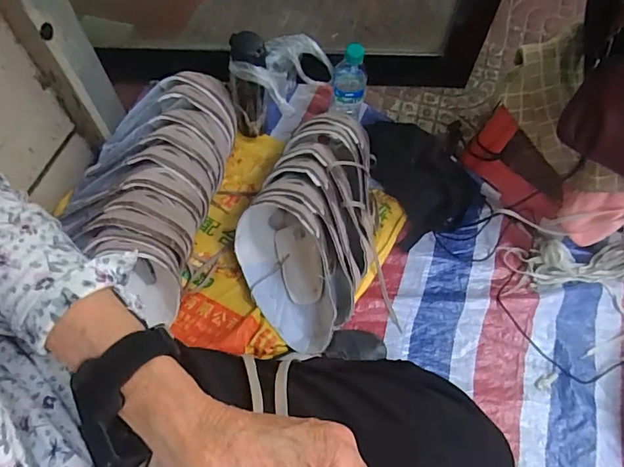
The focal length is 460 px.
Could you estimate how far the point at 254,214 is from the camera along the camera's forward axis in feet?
2.671

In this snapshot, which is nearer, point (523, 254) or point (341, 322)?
point (341, 322)

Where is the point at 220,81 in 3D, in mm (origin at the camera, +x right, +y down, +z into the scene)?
(-185, -308, 928)

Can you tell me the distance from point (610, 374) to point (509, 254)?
0.265 metres

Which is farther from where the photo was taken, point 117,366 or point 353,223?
point 353,223

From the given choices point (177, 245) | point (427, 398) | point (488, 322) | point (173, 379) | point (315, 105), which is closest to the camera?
point (173, 379)

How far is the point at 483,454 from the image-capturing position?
305 mm

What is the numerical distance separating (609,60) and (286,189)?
487 millimetres

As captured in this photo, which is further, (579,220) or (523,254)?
(523,254)

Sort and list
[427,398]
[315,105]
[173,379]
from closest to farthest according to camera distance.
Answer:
[173,379] < [427,398] < [315,105]

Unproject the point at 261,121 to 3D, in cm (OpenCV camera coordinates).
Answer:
(-10.5, -23.0, 94.5)

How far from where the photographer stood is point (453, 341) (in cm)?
81.9

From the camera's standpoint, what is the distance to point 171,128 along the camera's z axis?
789mm

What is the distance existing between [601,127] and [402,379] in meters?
0.494

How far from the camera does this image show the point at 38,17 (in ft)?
2.084

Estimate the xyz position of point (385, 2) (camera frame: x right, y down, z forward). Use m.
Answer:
(0.211, -0.661, 1.316)

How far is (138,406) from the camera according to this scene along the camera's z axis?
241mm

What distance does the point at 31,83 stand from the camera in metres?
0.726

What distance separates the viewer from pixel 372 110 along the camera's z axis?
41.69 inches

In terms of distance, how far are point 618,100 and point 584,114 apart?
42 mm

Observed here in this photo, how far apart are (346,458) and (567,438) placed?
2.220 feet

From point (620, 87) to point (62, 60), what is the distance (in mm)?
797

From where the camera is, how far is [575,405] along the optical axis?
2.541 feet
